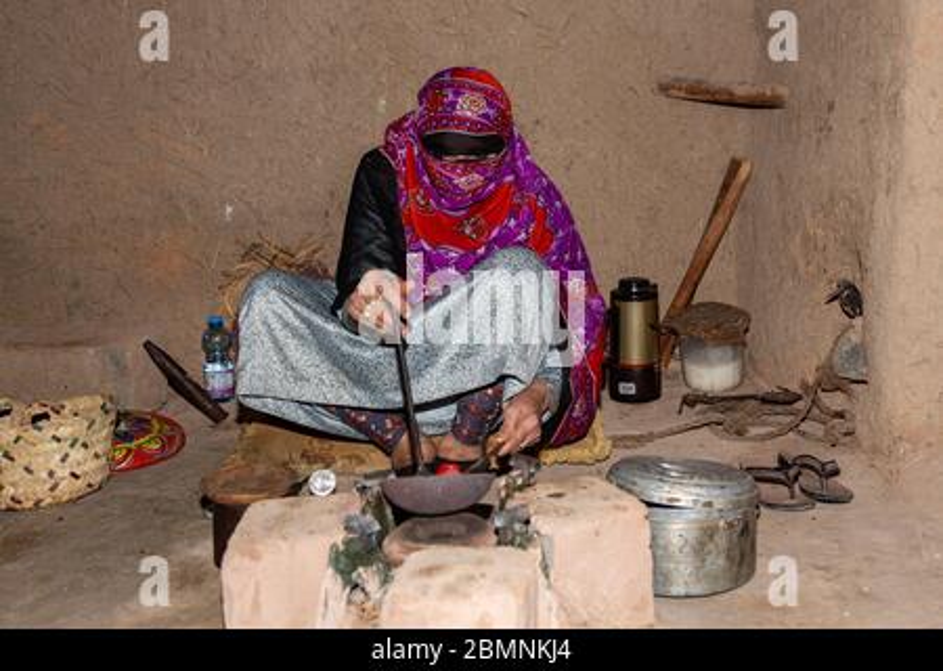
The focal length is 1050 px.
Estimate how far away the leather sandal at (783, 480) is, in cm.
334.0
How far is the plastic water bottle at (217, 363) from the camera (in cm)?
448.4
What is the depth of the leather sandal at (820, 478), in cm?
334.8
